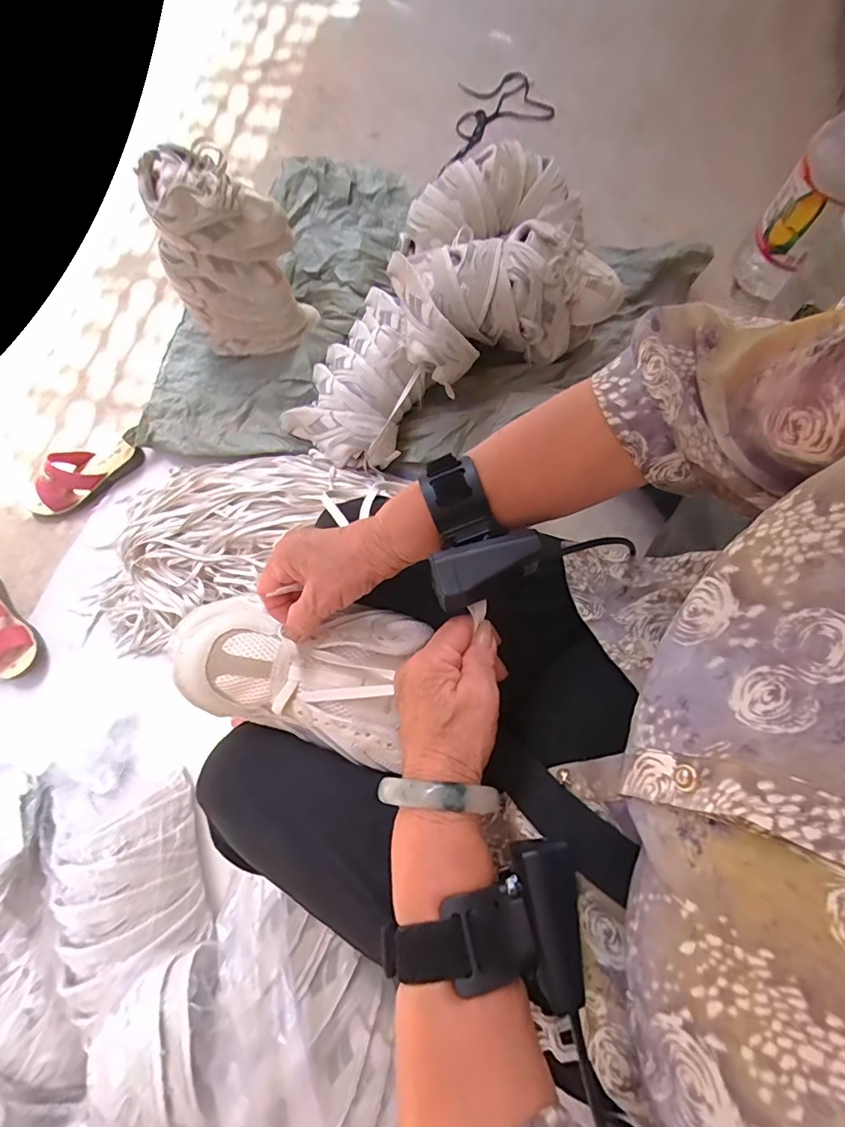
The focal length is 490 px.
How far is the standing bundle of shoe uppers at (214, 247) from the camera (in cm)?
90.1
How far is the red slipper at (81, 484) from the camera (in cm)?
93.1
